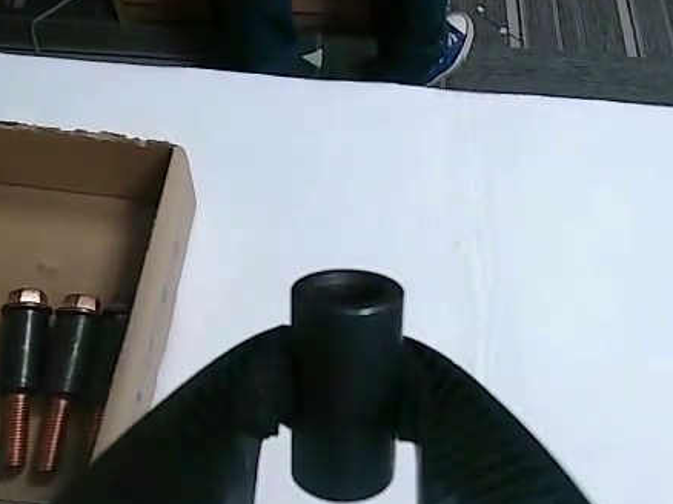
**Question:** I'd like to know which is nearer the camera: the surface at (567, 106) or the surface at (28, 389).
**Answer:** The surface at (28, 389)

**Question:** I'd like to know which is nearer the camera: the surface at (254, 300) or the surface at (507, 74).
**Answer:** The surface at (254, 300)

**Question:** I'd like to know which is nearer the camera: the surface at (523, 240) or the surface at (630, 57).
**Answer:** The surface at (523, 240)

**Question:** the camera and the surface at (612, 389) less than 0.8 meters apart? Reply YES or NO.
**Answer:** YES

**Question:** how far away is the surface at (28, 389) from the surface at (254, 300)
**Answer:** 0.102 meters

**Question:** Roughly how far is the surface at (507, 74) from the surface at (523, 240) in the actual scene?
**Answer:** 0.900 meters

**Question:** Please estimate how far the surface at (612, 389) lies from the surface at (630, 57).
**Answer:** 1.054 meters

